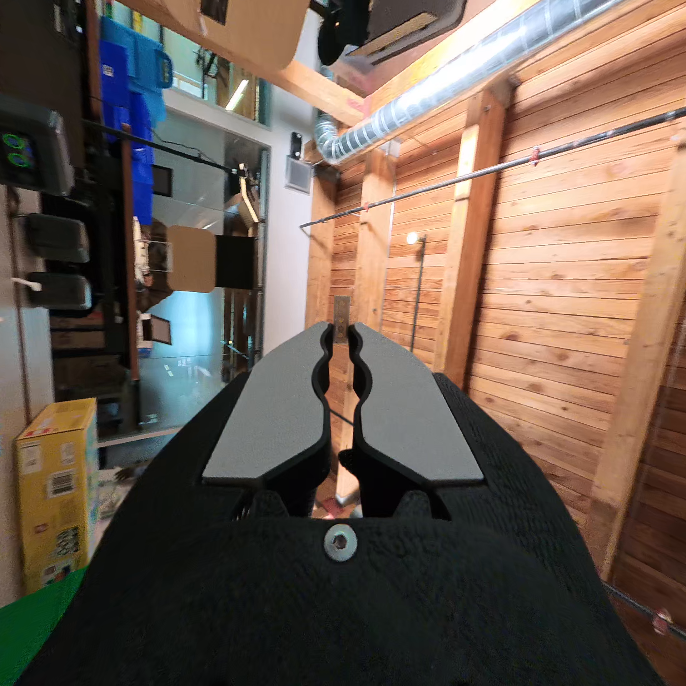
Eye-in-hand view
the camera and the spot at column 507, row 170 less than 3.2 m apart? Reply YES or NO. Answer: YES
Estimate the true distance between the wooden planks at column 556, row 297 and the spot at column 114, row 485. (in meters) Just the number. Answer: 3.20
Give me the depth of the spot at column 35, row 522. (in meters) Just the number. Answer: 0.35
From this vantage point, how far off is the wooden planks at column 556, row 297? (in meters) Just the number. Answer: 2.20
Tell me if the spot at column 114, row 485 is farther away than the spot at column 495, row 283. Reply YES or NO. Answer: NO
depth check: the spot at column 21, row 244 vs the spot at column 577, row 261, which is farther Answer: spot at column 577, row 261
what's the real distance the spot at column 495, row 283 to the spot at column 398, row 431
(in meters) Just the number. Answer: 2.87
